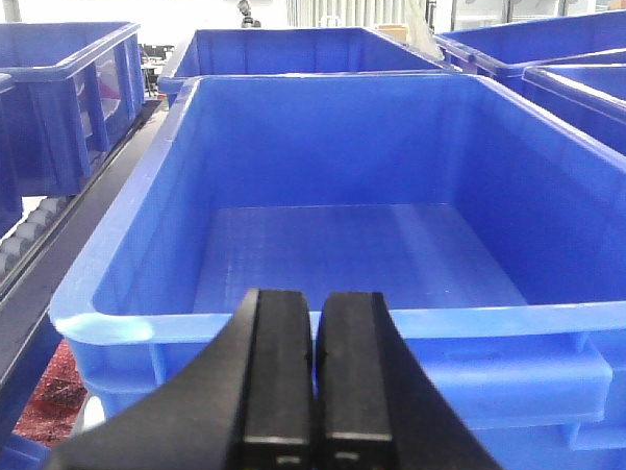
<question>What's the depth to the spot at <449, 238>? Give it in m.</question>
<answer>roughly 0.566 meters</answer>
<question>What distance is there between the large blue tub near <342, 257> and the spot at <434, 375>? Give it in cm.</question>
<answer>roughly 34.9 centimeters</answer>
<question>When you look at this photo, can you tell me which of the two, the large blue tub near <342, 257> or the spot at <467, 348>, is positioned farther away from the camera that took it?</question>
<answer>the large blue tub near <342, 257></answer>
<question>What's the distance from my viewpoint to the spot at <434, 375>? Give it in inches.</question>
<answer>roughly 7.3 inches</answer>
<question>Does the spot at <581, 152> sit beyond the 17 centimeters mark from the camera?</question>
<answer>yes</answer>
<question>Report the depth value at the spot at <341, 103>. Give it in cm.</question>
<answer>roughly 56.4 centimeters</answer>
